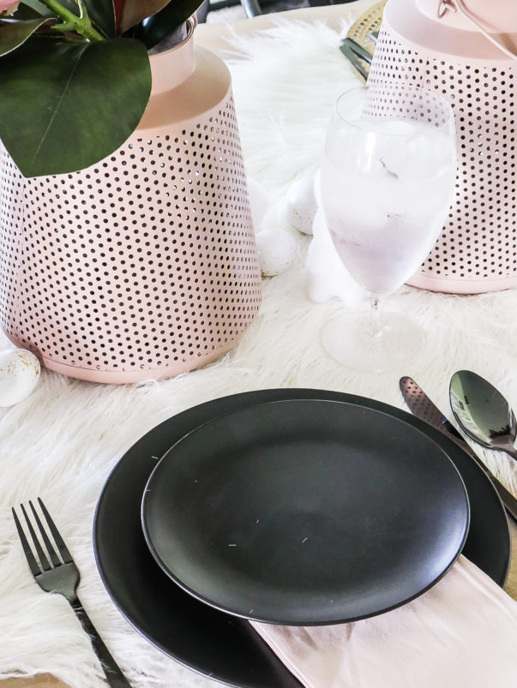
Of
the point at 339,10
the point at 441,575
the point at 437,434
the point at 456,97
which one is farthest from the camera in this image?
the point at 339,10

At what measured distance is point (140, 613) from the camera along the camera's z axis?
0.44 meters

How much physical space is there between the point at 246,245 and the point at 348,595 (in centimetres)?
28

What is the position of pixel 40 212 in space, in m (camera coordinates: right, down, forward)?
(-0.13, -0.08, 0.56)

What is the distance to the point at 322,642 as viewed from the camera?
43 centimetres

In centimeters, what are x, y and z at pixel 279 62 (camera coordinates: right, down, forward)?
(2, -31, 104)

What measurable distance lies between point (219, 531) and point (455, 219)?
323 millimetres

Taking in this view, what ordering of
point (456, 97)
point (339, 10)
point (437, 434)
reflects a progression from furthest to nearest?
point (339, 10), point (456, 97), point (437, 434)

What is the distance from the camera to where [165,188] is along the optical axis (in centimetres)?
55

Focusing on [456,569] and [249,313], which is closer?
[456,569]

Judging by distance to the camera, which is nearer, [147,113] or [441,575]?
[441,575]

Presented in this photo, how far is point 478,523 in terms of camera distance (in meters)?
0.49

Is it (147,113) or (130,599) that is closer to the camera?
(130,599)

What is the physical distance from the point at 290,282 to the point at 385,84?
6.5 inches

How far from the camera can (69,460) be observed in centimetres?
58

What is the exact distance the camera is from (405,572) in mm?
444

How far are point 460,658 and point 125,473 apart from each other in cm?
21

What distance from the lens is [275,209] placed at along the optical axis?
2.59 feet

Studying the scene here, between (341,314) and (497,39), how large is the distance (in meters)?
0.22

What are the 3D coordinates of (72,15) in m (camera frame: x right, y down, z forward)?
(-0.10, -0.17, 0.50)

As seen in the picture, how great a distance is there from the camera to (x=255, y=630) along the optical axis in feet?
1.45

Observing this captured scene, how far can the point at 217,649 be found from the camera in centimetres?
43

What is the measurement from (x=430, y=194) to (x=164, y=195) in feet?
0.53
